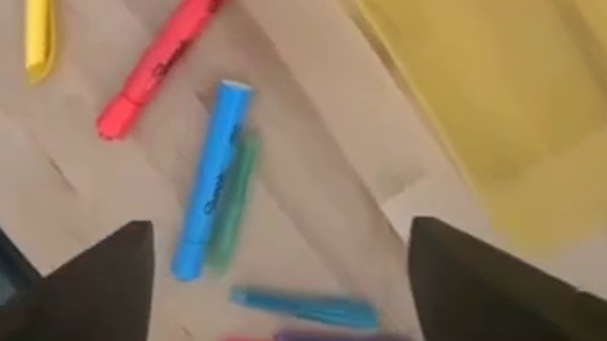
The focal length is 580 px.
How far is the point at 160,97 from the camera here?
320 millimetres

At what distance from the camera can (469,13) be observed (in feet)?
1.019

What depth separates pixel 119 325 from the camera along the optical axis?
80mm

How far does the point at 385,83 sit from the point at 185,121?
112mm

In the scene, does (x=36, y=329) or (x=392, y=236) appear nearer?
(x=36, y=329)

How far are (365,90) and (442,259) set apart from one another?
23.5 cm

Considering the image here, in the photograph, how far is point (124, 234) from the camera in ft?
0.311

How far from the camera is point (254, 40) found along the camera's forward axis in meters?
0.312

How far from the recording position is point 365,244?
0.352 m

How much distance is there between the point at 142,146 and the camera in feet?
1.076

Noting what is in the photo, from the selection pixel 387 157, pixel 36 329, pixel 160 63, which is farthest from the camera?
pixel 387 157

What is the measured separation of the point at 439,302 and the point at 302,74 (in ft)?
0.768

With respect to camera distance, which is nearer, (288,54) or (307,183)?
(288,54)

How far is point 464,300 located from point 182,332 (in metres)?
0.307

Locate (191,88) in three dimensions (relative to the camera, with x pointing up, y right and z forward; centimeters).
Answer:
(4.6, -6.3, 31.9)

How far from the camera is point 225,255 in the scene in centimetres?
34.5

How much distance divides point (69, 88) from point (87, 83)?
1.1cm

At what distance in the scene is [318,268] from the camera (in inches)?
14.02

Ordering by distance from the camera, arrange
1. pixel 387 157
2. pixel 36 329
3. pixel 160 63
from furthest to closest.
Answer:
pixel 387 157 > pixel 160 63 > pixel 36 329

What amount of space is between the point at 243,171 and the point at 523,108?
155 mm

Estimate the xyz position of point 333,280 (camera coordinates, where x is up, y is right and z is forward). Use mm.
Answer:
(-66, 16, 359)

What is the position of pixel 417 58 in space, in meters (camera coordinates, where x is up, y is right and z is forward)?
(0.060, 0.059, 0.317)
